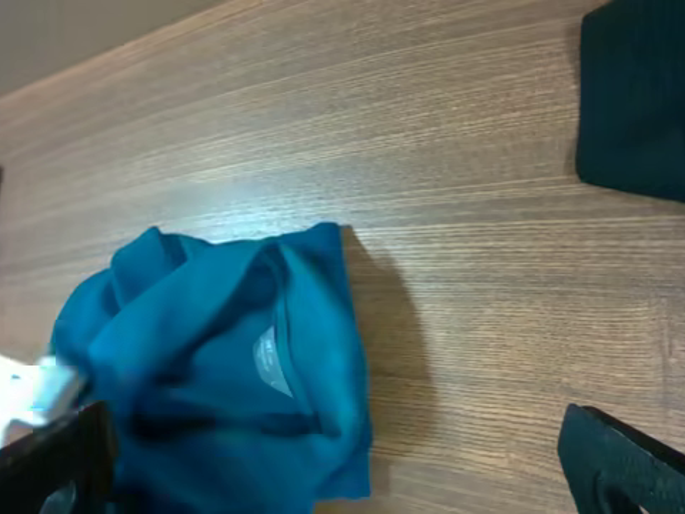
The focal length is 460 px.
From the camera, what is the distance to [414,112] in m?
0.321

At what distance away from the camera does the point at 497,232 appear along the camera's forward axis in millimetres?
282

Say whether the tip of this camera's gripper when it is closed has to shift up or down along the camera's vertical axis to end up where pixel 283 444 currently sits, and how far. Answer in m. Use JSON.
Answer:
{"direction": "down", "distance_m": 0.080}

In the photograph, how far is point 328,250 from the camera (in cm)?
32.1

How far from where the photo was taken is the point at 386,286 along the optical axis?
0.313m

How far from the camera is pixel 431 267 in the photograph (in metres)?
0.299

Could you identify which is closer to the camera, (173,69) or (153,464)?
(153,464)

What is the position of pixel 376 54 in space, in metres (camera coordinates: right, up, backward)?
(0.025, 0.150, -0.343)

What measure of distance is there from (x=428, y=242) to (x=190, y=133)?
0.841 ft

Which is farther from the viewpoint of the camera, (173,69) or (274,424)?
(173,69)

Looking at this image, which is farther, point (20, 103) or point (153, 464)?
point (20, 103)

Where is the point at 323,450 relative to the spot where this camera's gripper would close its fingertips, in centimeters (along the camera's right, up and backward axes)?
(-1.2, -8.0, -17.8)

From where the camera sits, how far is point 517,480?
0.843ft

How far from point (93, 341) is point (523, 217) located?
0.284 m

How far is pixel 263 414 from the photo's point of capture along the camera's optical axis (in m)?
0.294

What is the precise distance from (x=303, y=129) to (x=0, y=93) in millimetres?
504

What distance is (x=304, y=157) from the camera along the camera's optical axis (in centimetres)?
36.1

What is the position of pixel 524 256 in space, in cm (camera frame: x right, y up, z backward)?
(10.8, 0.0, -27.3)

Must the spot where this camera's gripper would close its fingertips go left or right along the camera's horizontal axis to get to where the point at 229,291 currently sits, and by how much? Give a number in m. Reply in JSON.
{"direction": "left", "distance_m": 0.071}

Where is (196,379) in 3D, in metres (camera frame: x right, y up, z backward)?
(-0.094, -0.079, -0.300)

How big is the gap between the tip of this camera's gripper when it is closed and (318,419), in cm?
20.0

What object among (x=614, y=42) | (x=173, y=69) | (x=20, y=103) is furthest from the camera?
(x=20, y=103)

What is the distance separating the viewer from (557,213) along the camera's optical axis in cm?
26.7

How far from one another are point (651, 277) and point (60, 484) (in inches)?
10.54

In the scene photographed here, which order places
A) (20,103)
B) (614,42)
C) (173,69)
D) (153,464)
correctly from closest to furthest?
(614,42) < (153,464) < (173,69) < (20,103)

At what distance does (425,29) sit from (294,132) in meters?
0.123

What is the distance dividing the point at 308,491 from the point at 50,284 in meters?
0.388
